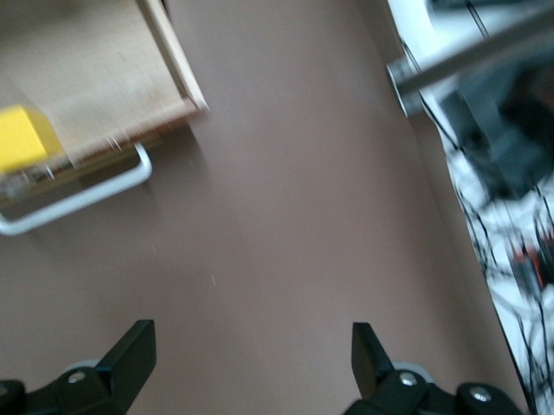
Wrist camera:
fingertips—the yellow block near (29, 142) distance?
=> 29.8 centimeters
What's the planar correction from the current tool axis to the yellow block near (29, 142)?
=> 22.4 centimeters left; 10.5 centimeters up
